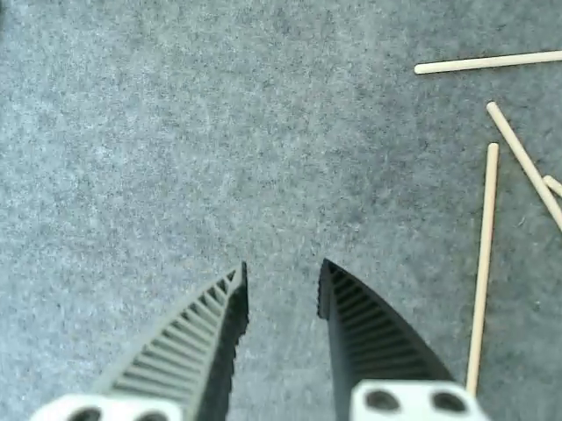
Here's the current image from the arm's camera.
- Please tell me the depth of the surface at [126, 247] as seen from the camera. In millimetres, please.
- It's roughly 250mm from the lens.
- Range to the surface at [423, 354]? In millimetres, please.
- About 81mm from the camera.
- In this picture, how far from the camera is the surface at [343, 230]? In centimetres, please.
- The depth is 24.4cm.
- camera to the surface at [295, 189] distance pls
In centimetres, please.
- Its depth is about 24.5cm.
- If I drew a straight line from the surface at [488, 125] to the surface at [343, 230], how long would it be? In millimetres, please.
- They're about 108mm apart.
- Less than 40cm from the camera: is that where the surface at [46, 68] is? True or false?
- true
